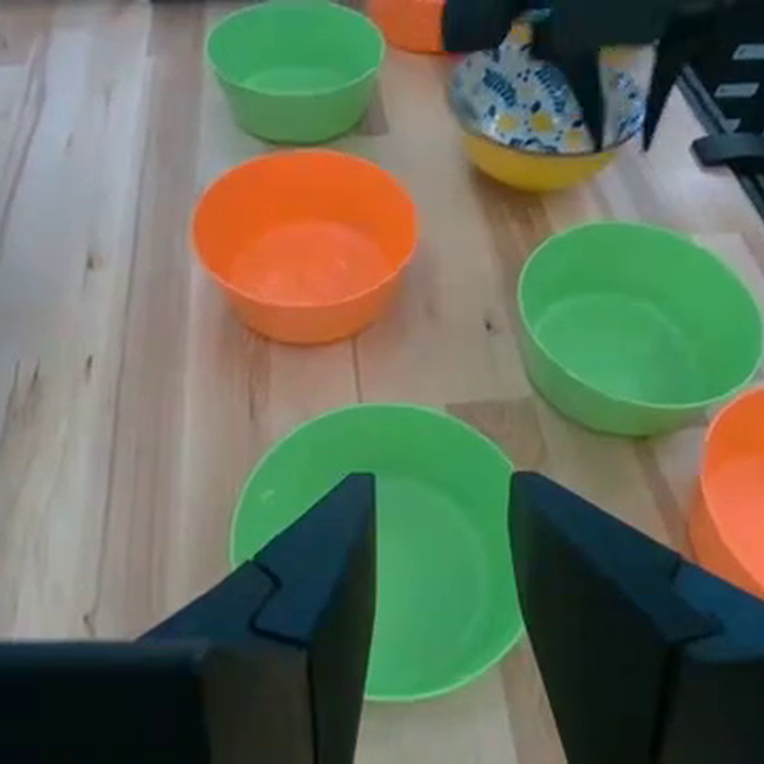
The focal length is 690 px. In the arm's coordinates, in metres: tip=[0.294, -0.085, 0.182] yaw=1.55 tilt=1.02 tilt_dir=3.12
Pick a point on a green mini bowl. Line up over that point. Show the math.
Green mini bowl: pixel (641, 317)
Where the gripper would land: (416, 755)
Offset right in the picture ~ 0.133 m
Offset up in the picture ~ 0.220 m
Picture right, in the arm's axes = (cos(yaw), sin(yaw)) = (cos(1.55), sin(1.55)) = (0.021, 1.000)
Picture up, in the arm's axes = (-sin(yaw), cos(yaw)) = (-1.000, 0.021)
Move = offset right * picture right + offset up * picture up = 0.133 * (0.021, 1.000) + 0.220 * (-1.000, 0.021) = (-0.217, 0.138) m
Goal = tip + move = (0.294, -0.085) + (-0.217, 0.138) = (0.077, 0.053) m
Length of the move = sqrt((-0.217)**2 + 0.138**2) = 0.257 m
Lined up already (within 0.02 m)? 0.257 >= 0.02, so no
